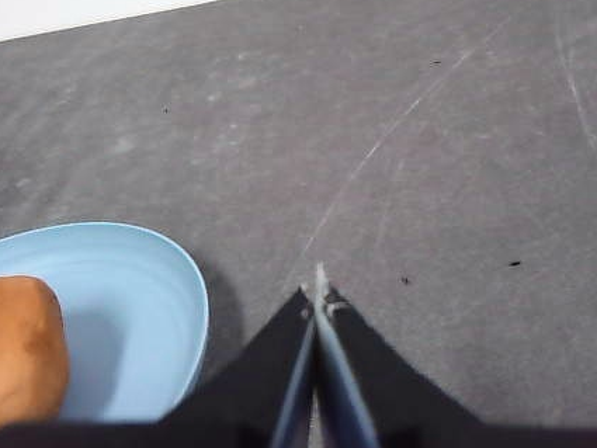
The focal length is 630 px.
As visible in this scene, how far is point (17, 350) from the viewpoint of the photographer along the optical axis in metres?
0.249

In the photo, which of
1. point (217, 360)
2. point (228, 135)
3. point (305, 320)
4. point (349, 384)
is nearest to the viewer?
point (349, 384)

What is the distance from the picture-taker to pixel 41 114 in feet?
1.856

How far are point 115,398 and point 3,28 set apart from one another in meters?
0.653

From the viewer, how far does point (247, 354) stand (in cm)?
9.9

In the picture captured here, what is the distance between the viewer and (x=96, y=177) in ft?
1.486

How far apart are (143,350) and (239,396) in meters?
0.228

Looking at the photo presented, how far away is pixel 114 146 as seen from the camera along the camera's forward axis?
19.15 inches

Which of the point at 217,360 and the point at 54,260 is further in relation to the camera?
the point at 54,260

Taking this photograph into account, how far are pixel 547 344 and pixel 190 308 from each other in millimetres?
160

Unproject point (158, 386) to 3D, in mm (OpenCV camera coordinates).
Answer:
(-61, 70, 284)

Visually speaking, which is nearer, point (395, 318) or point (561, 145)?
point (395, 318)

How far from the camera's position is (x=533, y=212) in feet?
1.078

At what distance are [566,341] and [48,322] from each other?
0.701 ft

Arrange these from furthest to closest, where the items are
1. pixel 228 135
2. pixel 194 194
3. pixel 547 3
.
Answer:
1. pixel 547 3
2. pixel 228 135
3. pixel 194 194

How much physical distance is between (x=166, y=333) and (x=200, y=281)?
3.1 centimetres

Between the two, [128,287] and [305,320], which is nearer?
[305,320]

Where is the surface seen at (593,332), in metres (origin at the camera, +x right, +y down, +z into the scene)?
(0.122, 0.045, 0.263)

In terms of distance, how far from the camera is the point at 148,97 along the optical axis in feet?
1.805

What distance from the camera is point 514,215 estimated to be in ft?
1.081

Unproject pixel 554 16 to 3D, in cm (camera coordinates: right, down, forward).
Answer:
(21.6, -17.6, 52.0)

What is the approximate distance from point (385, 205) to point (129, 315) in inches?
5.88

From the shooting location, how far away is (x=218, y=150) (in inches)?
17.73
